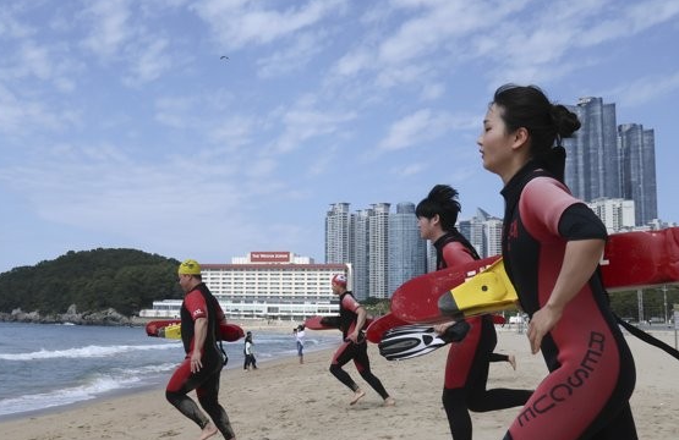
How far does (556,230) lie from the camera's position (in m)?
2.50

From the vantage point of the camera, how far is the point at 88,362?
1116 inches

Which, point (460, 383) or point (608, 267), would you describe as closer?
point (608, 267)

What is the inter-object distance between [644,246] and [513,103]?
78 cm

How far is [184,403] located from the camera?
23.2ft

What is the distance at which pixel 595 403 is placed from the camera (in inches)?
98.3

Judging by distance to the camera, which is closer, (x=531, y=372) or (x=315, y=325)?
(x=315, y=325)

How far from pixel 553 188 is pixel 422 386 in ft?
36.4

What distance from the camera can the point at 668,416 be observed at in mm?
8204

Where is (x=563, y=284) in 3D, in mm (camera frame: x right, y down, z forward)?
(746, 226, 2416)

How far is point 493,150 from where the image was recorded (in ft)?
9.58

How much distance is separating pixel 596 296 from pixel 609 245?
423mm

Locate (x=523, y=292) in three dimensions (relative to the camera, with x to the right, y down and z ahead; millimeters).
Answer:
(707, 294, 2774)

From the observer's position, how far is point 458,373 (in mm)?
5287

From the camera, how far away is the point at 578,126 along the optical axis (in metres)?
3.06

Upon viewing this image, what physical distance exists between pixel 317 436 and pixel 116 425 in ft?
13.6

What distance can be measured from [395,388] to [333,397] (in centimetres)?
174

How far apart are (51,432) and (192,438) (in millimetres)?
2961

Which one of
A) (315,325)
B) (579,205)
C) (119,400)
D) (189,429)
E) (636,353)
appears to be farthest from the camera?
(636,353)

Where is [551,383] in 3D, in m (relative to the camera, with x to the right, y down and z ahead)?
(0.75, 0.59, 2.52)

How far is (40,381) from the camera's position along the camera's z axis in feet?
63.3

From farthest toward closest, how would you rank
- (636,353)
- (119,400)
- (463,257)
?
(636,353) > (119,400) > (463,257)

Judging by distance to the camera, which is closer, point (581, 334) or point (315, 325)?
point (581, 334)
